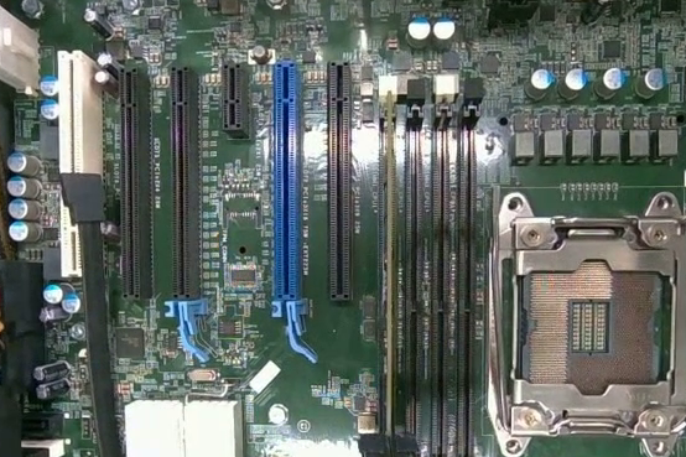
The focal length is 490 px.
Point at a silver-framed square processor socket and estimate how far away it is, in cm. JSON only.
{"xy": [587, 328], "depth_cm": 18.5}
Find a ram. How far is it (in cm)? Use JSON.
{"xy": [391, 265], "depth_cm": 18.6}
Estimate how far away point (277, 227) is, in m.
0.185
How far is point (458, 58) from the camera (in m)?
0.187
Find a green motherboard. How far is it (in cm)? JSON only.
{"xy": [245, 217], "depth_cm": 19.4}
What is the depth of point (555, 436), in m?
0.189
